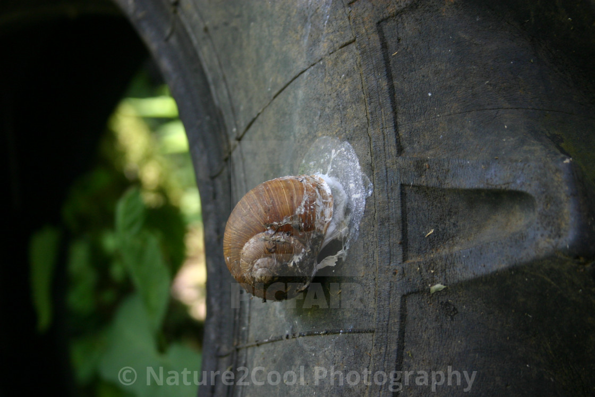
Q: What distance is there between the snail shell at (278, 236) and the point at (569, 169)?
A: ~7.8 centimeters
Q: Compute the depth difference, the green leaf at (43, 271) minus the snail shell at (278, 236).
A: The green leaf at (43, 271) sits 15.8 centimeters further back.
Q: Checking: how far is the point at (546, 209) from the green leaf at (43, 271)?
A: ~26.8 centimeters
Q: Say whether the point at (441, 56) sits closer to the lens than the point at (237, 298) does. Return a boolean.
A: True
